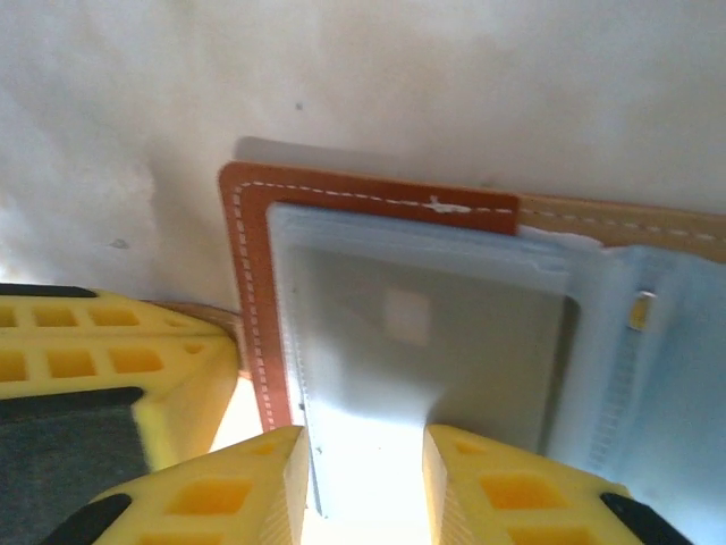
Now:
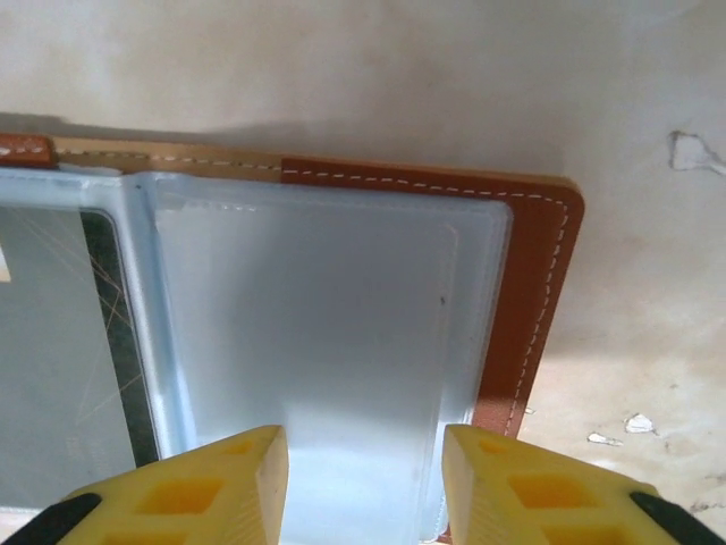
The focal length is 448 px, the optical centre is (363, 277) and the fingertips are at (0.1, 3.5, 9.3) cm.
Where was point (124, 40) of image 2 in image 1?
[666, 77]
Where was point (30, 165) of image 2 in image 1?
[485, 227]
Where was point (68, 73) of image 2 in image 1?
[566, 121]
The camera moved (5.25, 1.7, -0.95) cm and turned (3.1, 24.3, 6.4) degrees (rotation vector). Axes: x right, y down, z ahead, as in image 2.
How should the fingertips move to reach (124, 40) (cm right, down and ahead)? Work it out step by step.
Match in image 1: (666, 77)
Lens distortion: small
Corrected for the turn = (666, 77) rotated by (-3.1, -24.3, -6.4) degrees = (419, 116)
Parallax in x = 419 - 124 = 295 px
Pixels from centre = 419 - 363 = 56 px
Depth = (focal length * move right - pixels from centre * move ahead) / parallax = (448 * 5.25 - 56 * (-0.95)) / 295 = (2352 - (-53.2)) / 295 = 2405.2 / 295 = 8.2 cm
Right of the camera = (x - centre x) * depth / focal length = (124 - 363) * 8.2 / 448 = -4.4 cm
Down from the camera = (y - centre y) * depth / focal length = (40 - 277) * 8.2 / 448 = -4.3 cm
From the fingertips = (right, down, depth) - fingertips = (-4.4, -4.3, 8.2) - (0.1, 3.5, 9.3) = (-4.5, -7.8, -1.1) cm
Would the fingertips close on that exact spot? no
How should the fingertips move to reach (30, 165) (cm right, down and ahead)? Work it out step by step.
Match in image 1: (485, 227)
Lens distortion: small
Corrected for the turn = (485, 227) rotated by (-3.1, -24.3, -6.4) degrees = (287, 250)
Parallax in x = 287 - 30 = 257 px
Pixels from centre = 287 - 363 = -76 px
Depth = (focal length * move right - pixels from centre * move ahead) / parallax = (448 * 5.25 - (-76) * (-0.95)) / 257 = (2352 - 72.2) / 257 = 2279.8 / 257 = 8.9 cm
Right of the camera = (x - centre x) * depth / focal length = (30 - 363) * 8.9 / 448 = -6.6 cm
Down from the camera = (y - centre y) * depth / focal length = (165 - 277) * 8.9 / 448 = -2.2 cm
From the fingertips = (right, down, depth) - fingertips = (-6.6, -2.2, 8.9) - (0.1, 3.5, 9.3) = (-6.7, -5.7, -0.4) cm
Would the fingertips close on that exact spot? no
